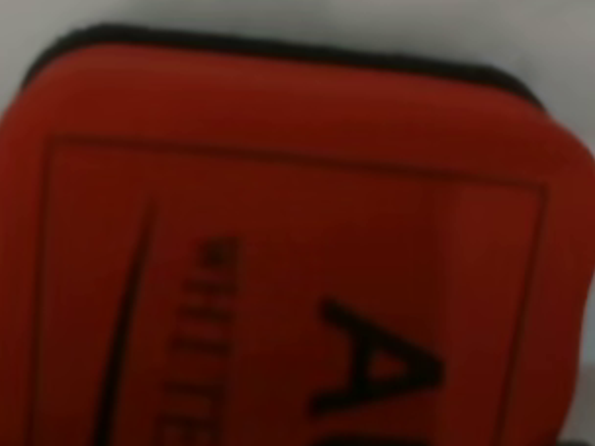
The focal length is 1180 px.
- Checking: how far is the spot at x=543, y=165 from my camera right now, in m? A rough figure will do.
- 0.11 m
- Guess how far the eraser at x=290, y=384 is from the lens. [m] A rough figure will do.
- 0.11 m
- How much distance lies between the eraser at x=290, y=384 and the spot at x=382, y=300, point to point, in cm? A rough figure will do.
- 1 cm
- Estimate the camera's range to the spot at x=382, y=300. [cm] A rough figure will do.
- 11 cm
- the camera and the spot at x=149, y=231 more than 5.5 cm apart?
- yes
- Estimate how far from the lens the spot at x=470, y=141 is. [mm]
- 106 mm
